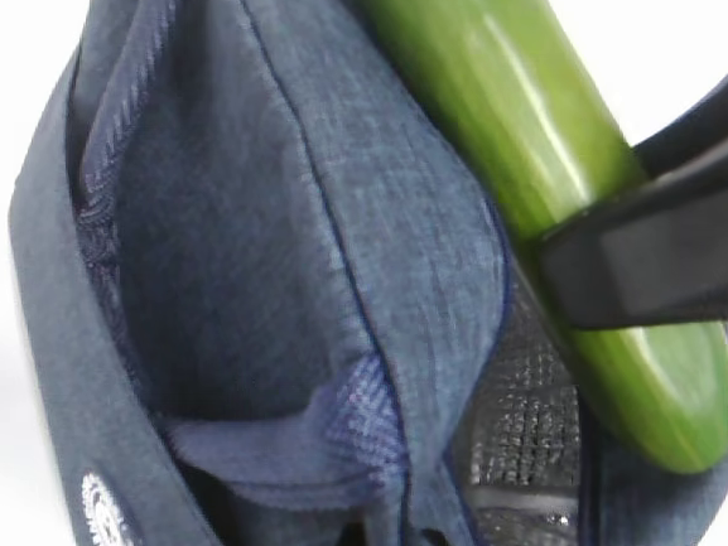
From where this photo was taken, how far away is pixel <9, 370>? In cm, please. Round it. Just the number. 29
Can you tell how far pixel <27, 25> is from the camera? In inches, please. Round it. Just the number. 13
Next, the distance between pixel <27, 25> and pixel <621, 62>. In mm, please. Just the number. 375
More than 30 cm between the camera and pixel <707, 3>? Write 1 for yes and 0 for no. 1
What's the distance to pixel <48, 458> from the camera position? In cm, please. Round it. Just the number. 28
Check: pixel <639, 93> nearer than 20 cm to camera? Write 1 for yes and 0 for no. 0
